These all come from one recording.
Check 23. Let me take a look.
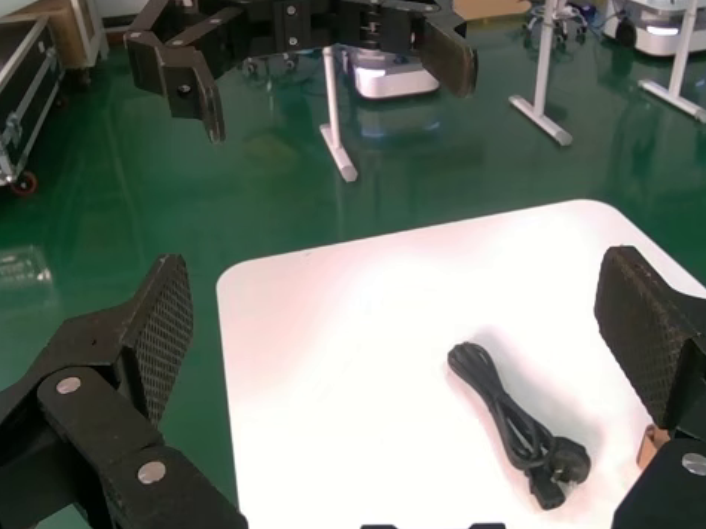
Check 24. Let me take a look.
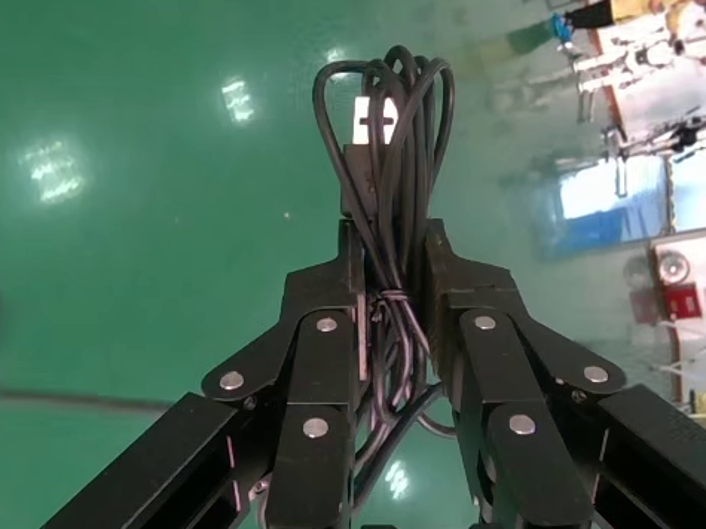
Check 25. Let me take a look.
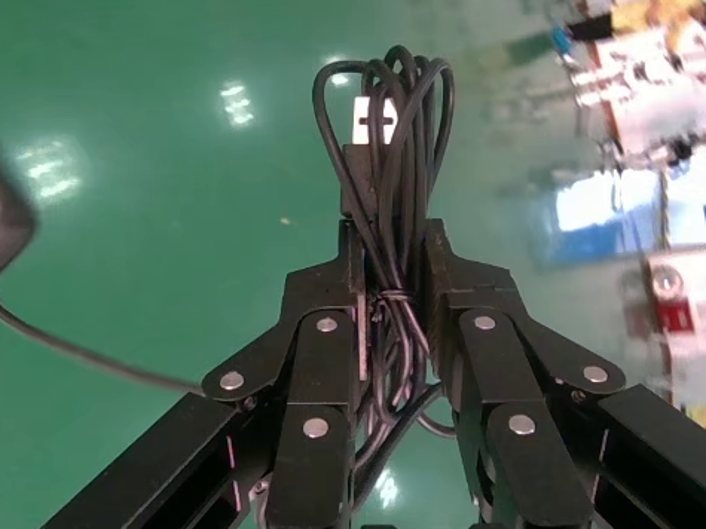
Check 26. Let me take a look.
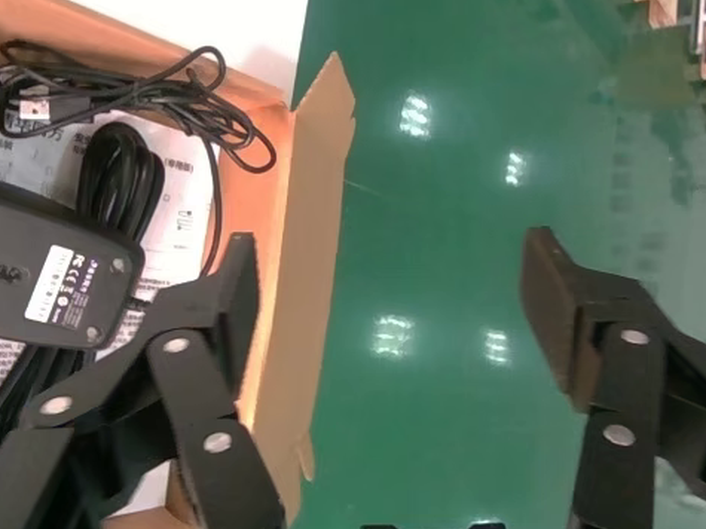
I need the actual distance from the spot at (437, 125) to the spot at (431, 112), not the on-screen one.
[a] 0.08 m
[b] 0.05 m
[b] 0.05 m
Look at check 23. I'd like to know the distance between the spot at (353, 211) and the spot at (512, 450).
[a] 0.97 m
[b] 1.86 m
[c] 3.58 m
[b] 1.86 m
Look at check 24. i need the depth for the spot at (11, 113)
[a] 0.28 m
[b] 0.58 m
[b] 0.58 m
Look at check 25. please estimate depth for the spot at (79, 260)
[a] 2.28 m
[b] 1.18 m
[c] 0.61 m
[c] 0.61 m
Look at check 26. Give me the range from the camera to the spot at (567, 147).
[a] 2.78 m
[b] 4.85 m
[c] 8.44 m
[a] 2.78 m
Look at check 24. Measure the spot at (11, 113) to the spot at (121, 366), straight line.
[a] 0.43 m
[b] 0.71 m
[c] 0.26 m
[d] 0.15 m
[c] 0.26 m
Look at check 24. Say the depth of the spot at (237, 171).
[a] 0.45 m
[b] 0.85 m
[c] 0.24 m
[b] 0.85 m
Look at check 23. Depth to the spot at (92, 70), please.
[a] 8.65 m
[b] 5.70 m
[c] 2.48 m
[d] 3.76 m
[d] 3.76 m
